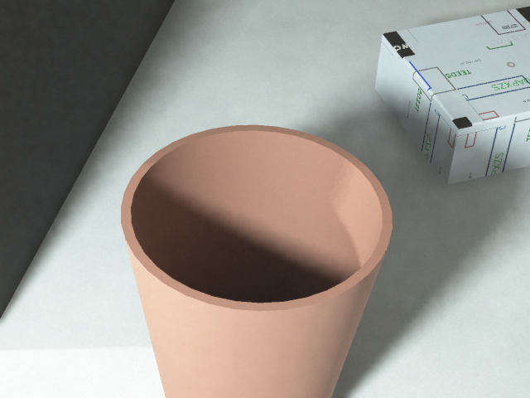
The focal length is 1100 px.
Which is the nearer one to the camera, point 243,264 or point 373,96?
point 243,264

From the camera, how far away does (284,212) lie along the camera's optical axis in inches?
14.75

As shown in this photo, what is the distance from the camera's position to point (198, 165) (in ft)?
1.18

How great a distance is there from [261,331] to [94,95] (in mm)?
196

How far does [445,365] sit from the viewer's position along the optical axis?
40.3 centimetres

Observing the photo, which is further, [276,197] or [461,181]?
[461,181]

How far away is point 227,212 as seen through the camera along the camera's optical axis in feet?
1.23

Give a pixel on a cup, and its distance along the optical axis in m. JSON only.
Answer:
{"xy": [253, 249], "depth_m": 0.385}

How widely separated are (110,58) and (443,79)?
146 millimetres

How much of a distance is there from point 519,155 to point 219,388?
207 millimetres

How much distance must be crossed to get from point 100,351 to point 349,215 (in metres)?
0.11

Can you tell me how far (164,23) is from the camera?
1.837 feet

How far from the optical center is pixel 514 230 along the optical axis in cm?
45.8

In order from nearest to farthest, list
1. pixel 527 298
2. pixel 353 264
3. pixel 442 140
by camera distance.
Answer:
pixel 353 264, pixel 527 298, pixel 442 140

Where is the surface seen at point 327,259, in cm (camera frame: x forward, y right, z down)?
(37.2, 2.1, 2.0)

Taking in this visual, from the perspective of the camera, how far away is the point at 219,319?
0.31 meters

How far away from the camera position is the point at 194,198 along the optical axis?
365 millimetres

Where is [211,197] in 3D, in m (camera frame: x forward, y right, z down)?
(0.369, -0.018, 0.000)
